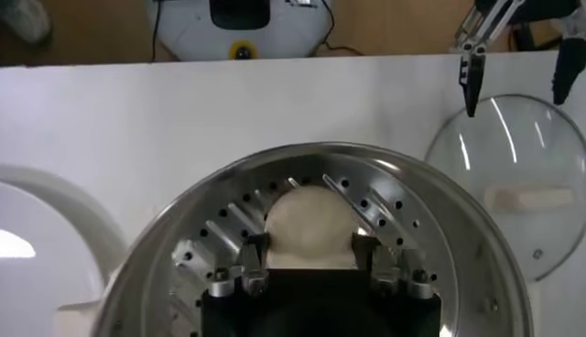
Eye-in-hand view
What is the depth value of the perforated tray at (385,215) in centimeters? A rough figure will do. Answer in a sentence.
The perforated tray at (385,215) is at a depth of 28 cm.

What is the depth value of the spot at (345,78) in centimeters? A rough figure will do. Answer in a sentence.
The spot at (345,78) is at a depth of 41 cm.

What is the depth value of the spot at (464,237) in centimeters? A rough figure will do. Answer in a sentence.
The spot at (464,237) is at a depth of 24 cm.

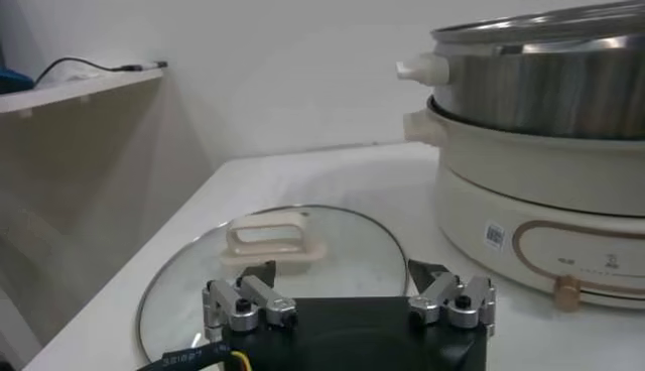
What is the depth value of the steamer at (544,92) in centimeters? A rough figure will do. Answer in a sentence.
The steamer at (544,92) is at a depth of 22 cm.

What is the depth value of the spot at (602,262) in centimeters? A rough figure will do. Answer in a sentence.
The spot at (602,262) is at a depth of 24 cm.

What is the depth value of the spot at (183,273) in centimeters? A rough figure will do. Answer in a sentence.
The spot at (183,273) is at a depth of 38 cm.

